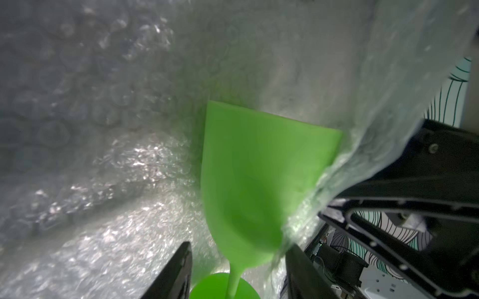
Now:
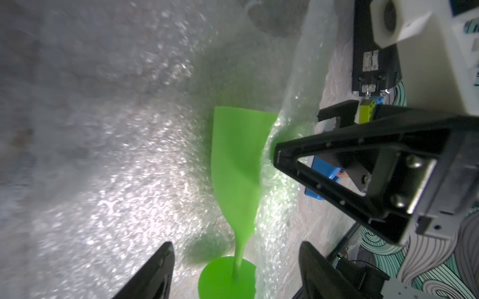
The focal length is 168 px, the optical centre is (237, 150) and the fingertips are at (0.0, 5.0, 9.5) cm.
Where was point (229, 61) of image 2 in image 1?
[230, 29]
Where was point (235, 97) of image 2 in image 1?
[236, 83]
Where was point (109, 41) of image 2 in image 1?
out of view
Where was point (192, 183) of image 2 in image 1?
[173, 203]
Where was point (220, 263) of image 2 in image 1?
[212, 281]
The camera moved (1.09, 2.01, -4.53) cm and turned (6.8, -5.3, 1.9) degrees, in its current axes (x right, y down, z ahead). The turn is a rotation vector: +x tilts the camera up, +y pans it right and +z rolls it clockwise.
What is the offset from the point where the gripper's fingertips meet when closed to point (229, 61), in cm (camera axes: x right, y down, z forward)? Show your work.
Match in image 1: (230, 29)
Lens distortion: small
Without the rotation = (230, 29) rotated by (-6.8, 5.3, -1.9) degrees = (242, 57)
Parallax in x = 242 − 229 = 13 px
Pixels from centre = 242 − 237 = 5 px
Depth = (focal length × move right − pixels from centre × move ahead) ÷ parallax = (168 × 1.09 − 5 × (-4.53)) ÷ 13 = (183.12 − (-22.65)) ÷ 13 = 205.77 ÷ 13 = 15.8 cm
Right of the camera ≈ -0.7 cm
Down from the camera ≈ -7.8 cm
From the fingertips = (right, down, depth) − fingertips = (-0.7, -7.8, 15.8) − (0.0, 5.0, 9.5) = (-0.7, -12.8, 6.3) cm
Would the fingertips close on that exact spot? no
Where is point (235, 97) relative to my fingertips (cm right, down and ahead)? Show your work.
Match in image 1: (236, 83)
Lens distortion: small
Without the rotation = (236, 83) rotated by (-6.8, 5.3, -1.9) degrees = (250, 105)
Parallax in x = 250 − 235 = 15 px
Pixels from centre = 250 − 237 = 13 px
Depth = (focal length × move right − pixels from centre × move ahead) ÷ parallax = (168 × 1.09 − 13 × (-4.53)) ÷ 15 = (183.12 − (-58.89)) ÷ 15 = 242.01 ÷ 15 = 16.1 cm
Right of the camera ≈ -0.1 cm
Down from the camera ≈ -4.8 cm
From the fingertips = (right, down, depth) − fingertips = (-0.1, -4.8, 16.1) − (0.0, 5.0, 9.5) = (-0.1, -9.8, 6.6) cm
Would the fingertips close on that exact spot? no
